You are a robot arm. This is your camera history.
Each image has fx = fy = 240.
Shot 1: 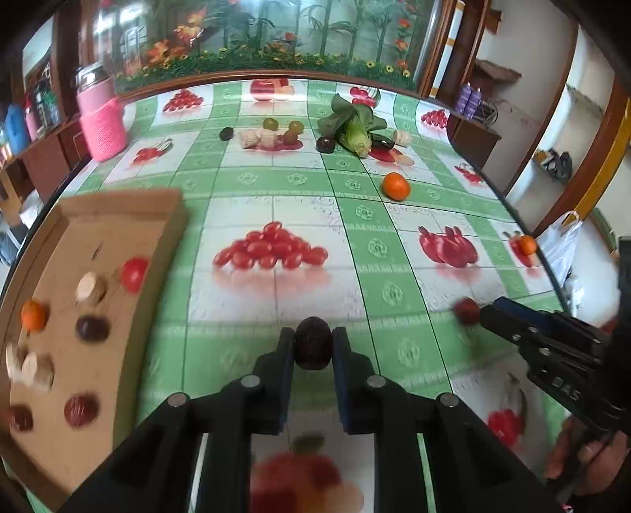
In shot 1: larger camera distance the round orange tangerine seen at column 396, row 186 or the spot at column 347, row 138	spot at column 347, row 138
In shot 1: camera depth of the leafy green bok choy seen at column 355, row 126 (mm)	310
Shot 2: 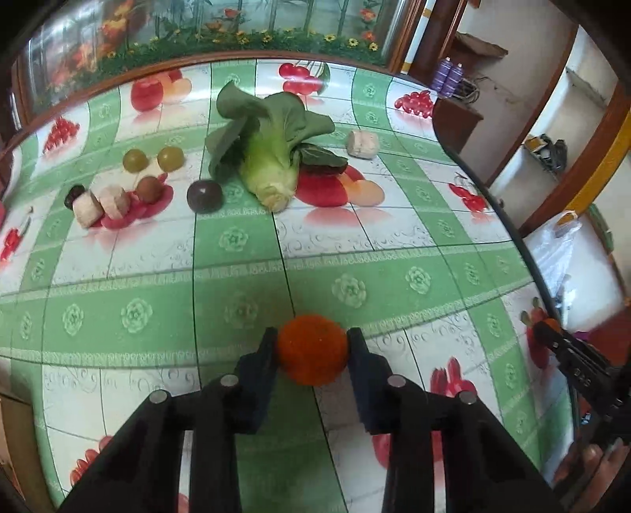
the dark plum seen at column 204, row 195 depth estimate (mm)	153
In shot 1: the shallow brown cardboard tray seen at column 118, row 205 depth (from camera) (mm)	185
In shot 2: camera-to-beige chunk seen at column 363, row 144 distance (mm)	220
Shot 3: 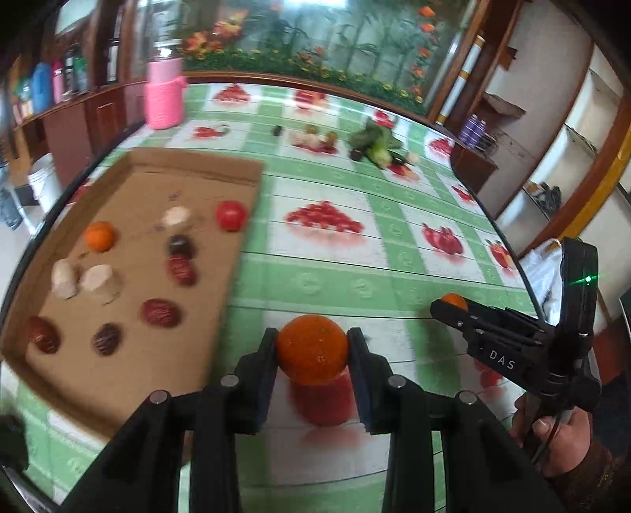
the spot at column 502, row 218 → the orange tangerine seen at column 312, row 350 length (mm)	1525
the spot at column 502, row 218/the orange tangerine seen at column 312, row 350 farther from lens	spot at column 502, row 218
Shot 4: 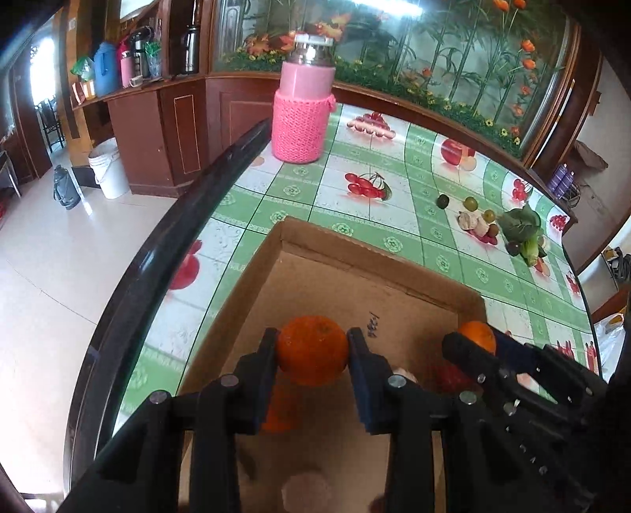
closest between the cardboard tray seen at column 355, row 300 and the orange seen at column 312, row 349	orange
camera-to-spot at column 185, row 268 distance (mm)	196
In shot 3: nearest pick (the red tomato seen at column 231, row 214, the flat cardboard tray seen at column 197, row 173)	red tomato
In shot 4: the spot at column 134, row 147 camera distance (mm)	973
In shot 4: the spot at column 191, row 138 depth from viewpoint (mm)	1058
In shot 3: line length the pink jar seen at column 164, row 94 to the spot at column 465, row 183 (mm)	737
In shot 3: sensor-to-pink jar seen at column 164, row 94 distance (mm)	285
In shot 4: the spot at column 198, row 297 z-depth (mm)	185
